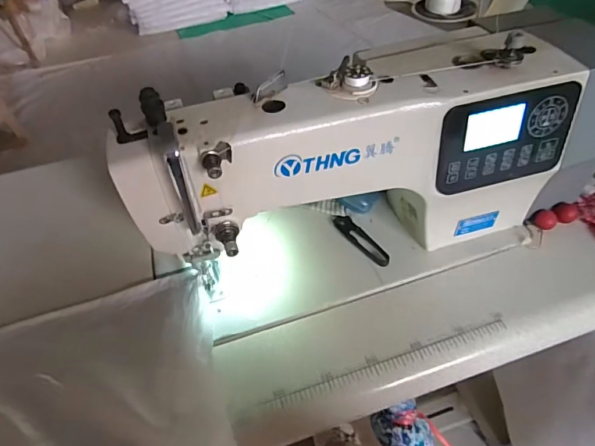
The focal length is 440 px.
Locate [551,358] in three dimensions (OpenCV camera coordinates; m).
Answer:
(0.452, 0.240, 0.790)

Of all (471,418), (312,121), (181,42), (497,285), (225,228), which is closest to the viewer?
(312,121)

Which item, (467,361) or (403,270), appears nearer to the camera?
(467,361)

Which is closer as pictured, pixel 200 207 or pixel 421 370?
pixel 200 207

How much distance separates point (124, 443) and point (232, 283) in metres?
0.20

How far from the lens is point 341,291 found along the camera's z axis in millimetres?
546

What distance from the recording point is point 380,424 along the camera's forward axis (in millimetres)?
658

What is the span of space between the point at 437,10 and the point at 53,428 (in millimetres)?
860

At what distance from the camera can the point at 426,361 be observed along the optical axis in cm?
46.8

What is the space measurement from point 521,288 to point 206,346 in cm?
37.2

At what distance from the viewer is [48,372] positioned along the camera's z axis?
0.47 metres

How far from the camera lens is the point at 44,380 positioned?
1.516 feet

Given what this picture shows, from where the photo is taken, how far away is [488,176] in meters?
0.47

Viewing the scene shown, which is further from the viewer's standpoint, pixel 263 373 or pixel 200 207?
pixel 263 373

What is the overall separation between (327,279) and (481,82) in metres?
0.29

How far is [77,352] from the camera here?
0.48 metres

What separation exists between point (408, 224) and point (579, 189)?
22.7cm

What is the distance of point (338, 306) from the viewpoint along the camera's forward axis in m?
0.52

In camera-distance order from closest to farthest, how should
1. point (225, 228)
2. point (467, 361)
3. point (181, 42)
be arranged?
point (225, 228) → point (467, 361) → point (181, 42)

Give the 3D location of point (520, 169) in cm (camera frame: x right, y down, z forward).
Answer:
(24.3, -5.9, 47.2)

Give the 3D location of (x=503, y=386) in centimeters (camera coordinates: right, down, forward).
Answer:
(44.1, 34.8, 95.0)

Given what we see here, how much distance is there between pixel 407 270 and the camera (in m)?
0.54

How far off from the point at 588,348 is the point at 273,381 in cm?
57.6
